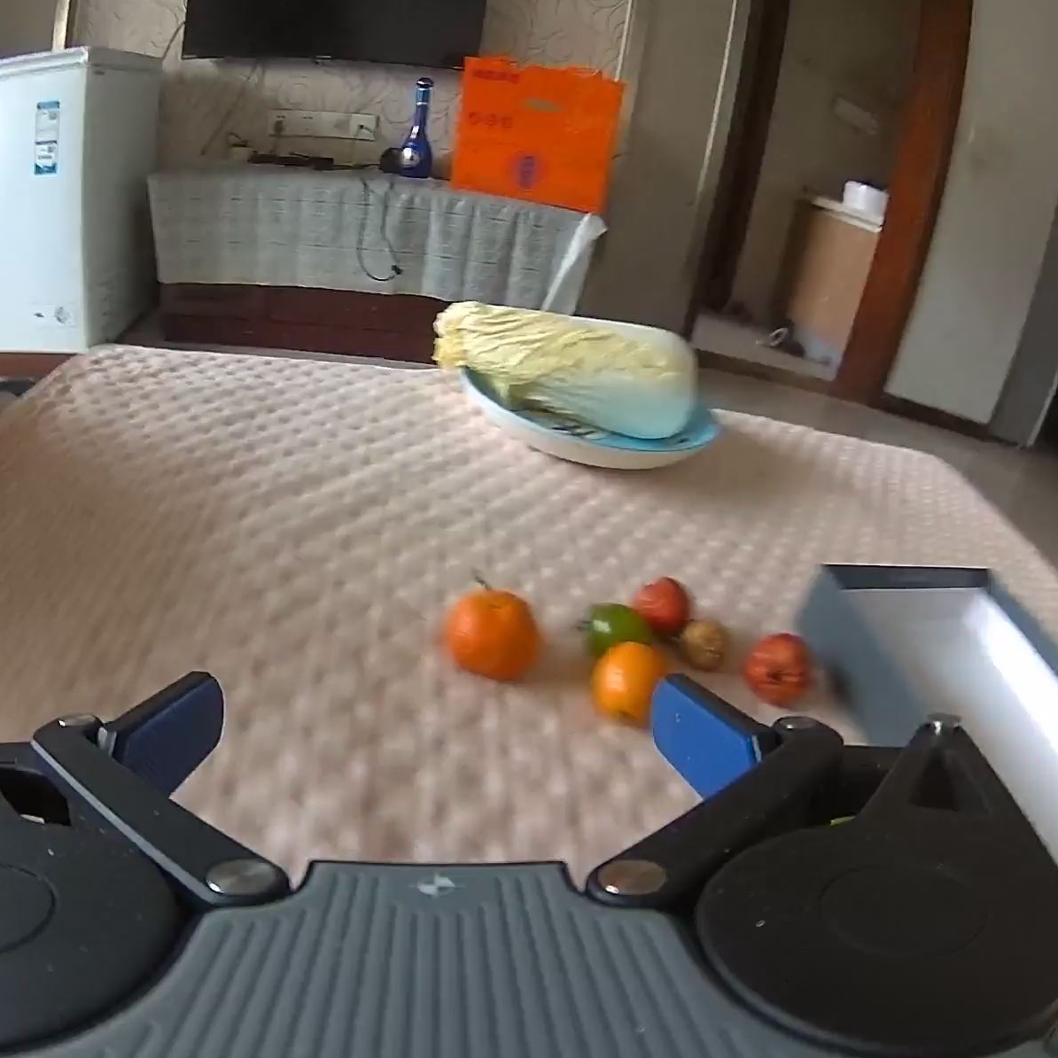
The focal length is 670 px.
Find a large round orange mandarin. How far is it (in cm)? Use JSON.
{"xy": [492, 632], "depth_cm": 26.5}
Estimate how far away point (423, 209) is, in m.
1.57
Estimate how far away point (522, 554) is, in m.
0.36
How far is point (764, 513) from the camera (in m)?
0.43
